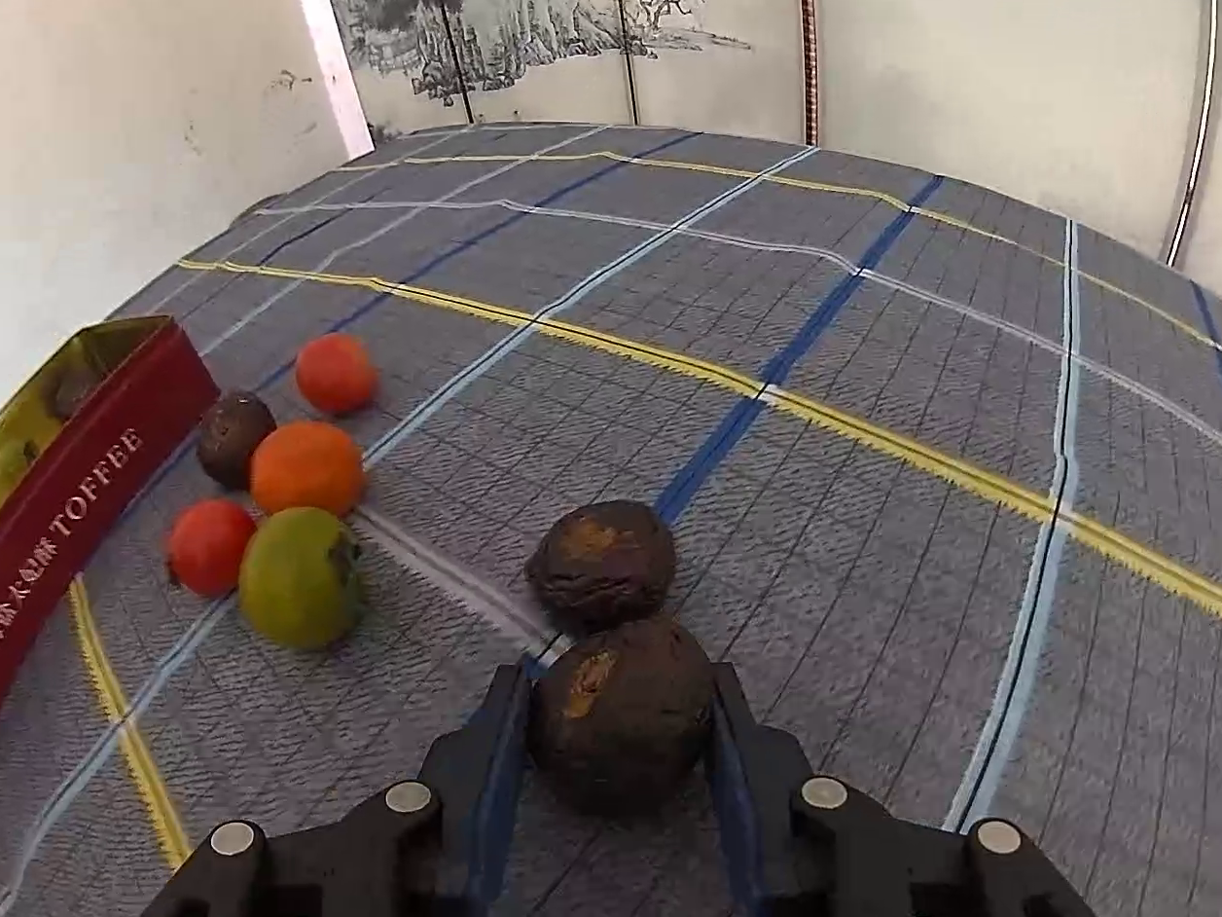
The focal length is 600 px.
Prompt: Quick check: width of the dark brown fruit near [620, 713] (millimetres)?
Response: Roughly 38 millimetres.

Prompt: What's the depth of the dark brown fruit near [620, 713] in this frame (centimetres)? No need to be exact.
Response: Depth: 10 centimetres.

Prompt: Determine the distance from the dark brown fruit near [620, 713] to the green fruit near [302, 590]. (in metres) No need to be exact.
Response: 0.08 metres or so.

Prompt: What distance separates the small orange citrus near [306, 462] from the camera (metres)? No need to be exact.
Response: Maybe 0.16 metres.

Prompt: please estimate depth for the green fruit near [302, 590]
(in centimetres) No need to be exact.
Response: 13 centimetres from the camera.

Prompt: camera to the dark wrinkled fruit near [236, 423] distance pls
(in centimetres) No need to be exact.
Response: Its depth is about 19 centimetres.

